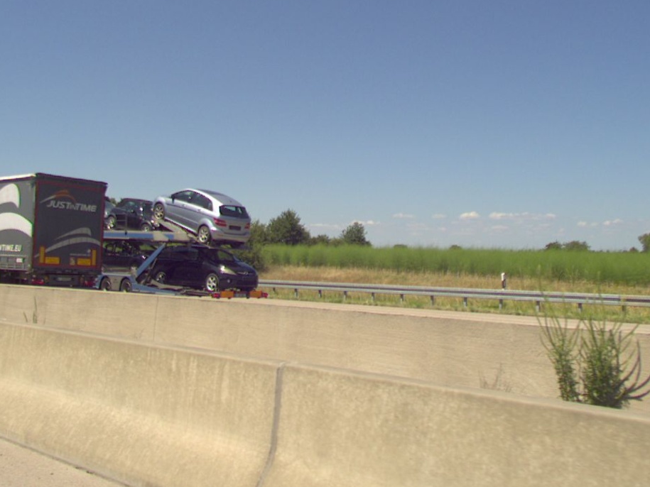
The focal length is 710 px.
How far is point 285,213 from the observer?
23.7m

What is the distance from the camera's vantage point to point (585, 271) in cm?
3217

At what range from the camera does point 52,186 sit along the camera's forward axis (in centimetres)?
2170

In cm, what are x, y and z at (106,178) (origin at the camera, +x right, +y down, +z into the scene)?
(-684, -197, 2196)

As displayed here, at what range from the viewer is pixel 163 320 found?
8.06 metres

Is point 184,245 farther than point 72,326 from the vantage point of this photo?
Yes

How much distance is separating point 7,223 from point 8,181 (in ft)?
4.64

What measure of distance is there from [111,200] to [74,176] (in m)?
1.41

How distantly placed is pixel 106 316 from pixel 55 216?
13947 mm

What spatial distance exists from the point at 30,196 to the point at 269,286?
820 centimetres

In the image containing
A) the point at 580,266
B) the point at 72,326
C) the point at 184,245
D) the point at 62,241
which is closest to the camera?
the point at 72,326

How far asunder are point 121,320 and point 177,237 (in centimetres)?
1639

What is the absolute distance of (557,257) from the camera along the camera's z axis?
3296 centimetres

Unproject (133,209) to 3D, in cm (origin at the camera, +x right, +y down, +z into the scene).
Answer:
(-619, -108, 2267)

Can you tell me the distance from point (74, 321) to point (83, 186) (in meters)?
12.9

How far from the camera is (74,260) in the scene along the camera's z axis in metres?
21.0

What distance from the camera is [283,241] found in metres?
23.4

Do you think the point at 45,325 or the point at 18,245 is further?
the point at 18,245

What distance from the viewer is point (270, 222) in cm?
2291

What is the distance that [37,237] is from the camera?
2212 centimetres

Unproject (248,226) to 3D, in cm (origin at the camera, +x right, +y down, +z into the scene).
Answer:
(-246, -53, 2265)

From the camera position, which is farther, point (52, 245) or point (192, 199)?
point (192, 199)

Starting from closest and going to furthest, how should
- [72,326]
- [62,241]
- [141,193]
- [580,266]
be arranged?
1. [72,326]
2. [62,241]
3. [141,193]
4. [580,266]
